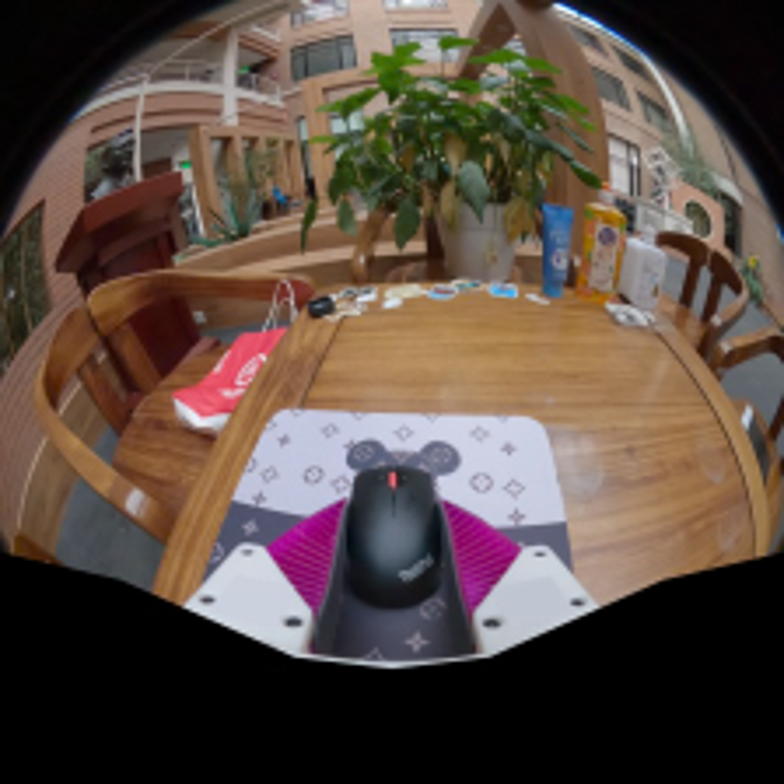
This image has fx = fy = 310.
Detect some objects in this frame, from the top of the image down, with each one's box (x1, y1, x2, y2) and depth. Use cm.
orange bottle: [578, 186, 626, 304]; 39.8 cm
blue tube: [542, 203, 574, 298]; 37.5 cm
small sticker: [427, 284, 458, 301]; 48.8 cm
small black object: [308, 298, 336, 318]; 44.4 cm
red shopping bag: [175, 329, 287, 434]; 50.1 cm
white patterned mouse pad: [203, 410, 570, 578]; 21.9 cm

